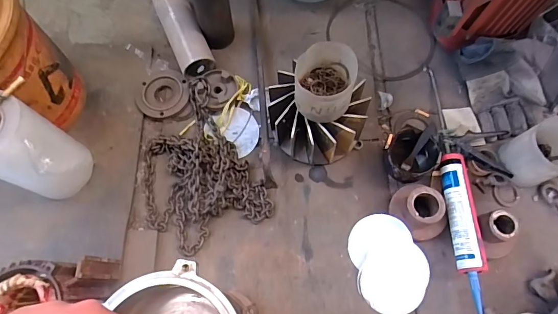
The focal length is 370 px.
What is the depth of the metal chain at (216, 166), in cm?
81.8
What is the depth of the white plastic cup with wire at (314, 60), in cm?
70.8
